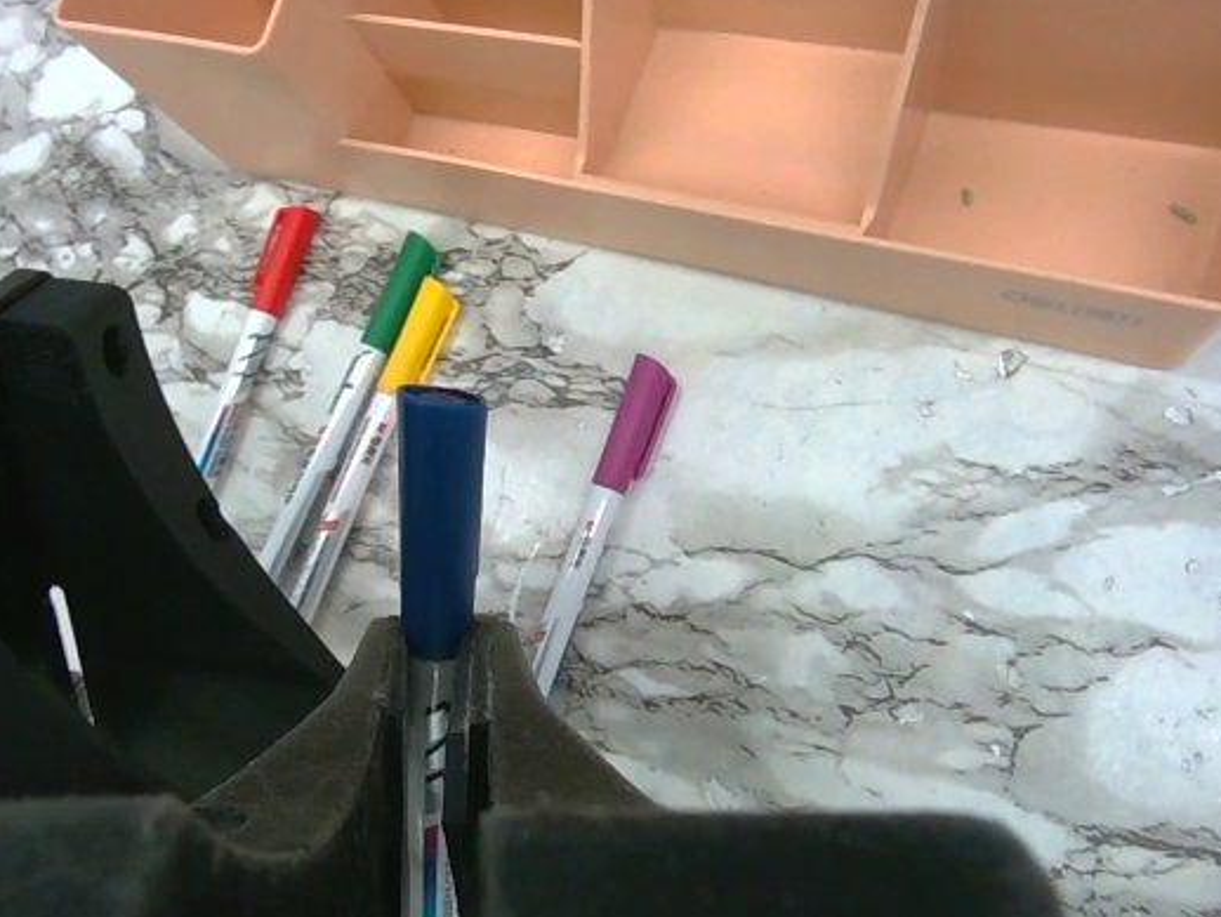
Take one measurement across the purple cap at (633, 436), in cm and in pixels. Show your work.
Actual size ≈ 3.9 cm
Opposite edges: (615, 489), (659, 367)
Size in the image = √((659 - 615)² + (489 - 367)²) = 130 px
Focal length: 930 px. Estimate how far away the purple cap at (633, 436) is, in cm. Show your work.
Depth = focal length · actual size / size in the image = 930 · 3.9 / 130 = 27.9 cm
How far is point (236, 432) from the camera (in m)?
0.338
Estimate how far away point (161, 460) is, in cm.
14.8
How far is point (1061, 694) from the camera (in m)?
0.236
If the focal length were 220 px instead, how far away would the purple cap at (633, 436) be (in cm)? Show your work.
Depth = focal length · actual size / size in the image = 220 · 3.9 / 130 = 6.6 cm
